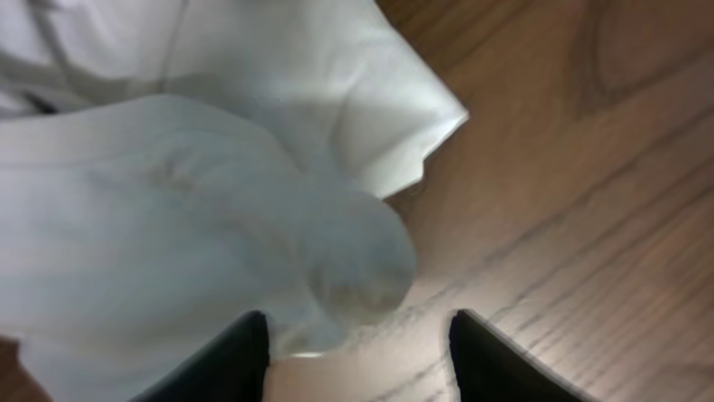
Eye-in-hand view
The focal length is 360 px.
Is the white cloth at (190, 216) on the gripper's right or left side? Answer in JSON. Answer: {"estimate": "left"}
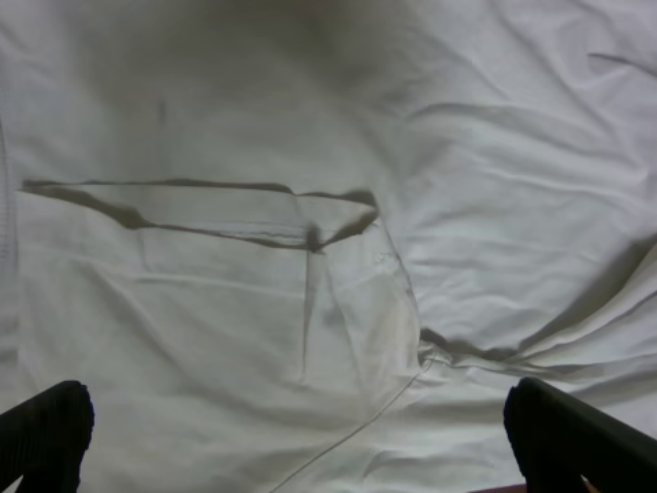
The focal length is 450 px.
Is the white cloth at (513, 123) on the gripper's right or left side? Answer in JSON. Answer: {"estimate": "right"}
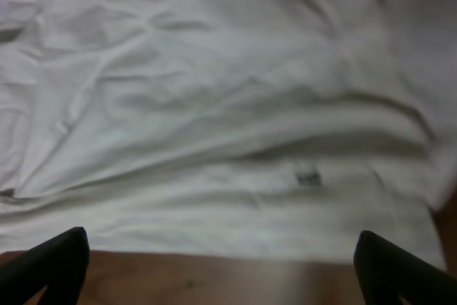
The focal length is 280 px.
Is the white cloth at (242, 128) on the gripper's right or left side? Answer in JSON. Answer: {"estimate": "right"}
